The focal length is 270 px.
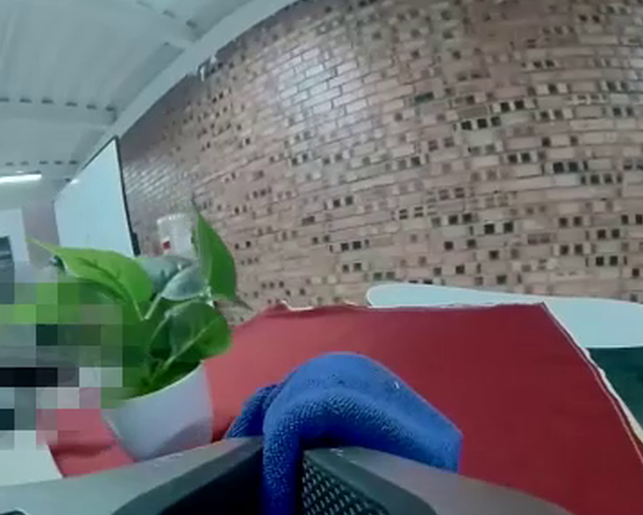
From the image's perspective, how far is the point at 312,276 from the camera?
1.873 meters

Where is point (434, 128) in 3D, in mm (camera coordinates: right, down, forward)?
(627, -711, 1448)

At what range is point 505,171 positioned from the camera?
1.322m

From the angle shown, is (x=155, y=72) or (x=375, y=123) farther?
(x=155, y=72)

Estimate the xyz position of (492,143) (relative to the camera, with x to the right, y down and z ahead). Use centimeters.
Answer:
(89.8, -61.2, 133.2)

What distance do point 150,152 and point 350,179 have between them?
2.255 meters

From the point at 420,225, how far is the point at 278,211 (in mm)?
957

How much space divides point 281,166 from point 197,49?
1.564 meters

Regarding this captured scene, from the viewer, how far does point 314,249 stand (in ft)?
6.045

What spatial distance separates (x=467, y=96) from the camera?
1.350 m

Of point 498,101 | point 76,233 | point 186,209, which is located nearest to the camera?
point 498,101

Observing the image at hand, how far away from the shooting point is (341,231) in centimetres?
174.7

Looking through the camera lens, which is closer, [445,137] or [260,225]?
[445,137]

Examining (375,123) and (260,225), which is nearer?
(375,123)

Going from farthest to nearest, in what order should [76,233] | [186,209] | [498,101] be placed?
[186,209], [76,233], [498,101]

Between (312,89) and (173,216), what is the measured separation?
1455 mm

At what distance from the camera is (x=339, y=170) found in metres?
1.704

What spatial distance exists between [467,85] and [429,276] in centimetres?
107.1

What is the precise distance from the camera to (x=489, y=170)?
1.356 meters

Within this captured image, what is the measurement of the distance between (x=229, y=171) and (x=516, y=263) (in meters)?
2.027

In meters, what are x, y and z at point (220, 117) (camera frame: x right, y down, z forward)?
(-0.788, -1.169, 2.076)

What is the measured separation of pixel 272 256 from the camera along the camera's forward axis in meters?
1.999

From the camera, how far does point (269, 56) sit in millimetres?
1822
